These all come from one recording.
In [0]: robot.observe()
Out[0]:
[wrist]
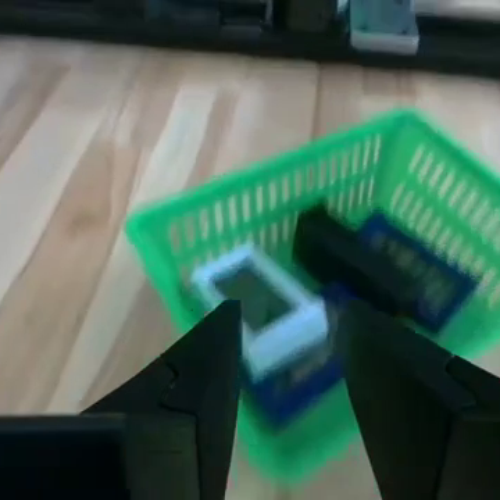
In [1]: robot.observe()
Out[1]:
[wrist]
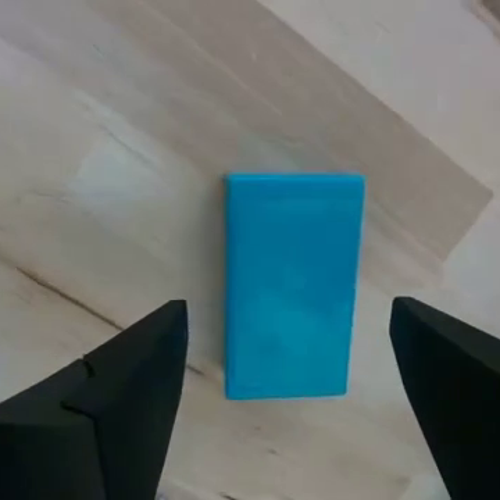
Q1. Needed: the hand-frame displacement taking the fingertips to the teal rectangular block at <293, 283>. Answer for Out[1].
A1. Move 0.1 centimetres left, 0.4 centimetres up and 1.6 centimetres forward.

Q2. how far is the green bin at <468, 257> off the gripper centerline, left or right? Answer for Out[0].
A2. It comes to 8.9 centimetres right.

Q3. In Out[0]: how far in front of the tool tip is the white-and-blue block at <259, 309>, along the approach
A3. 6.8 centimetres along the approach axis.

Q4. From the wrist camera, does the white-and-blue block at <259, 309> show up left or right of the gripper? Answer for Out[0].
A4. I'm going with left.

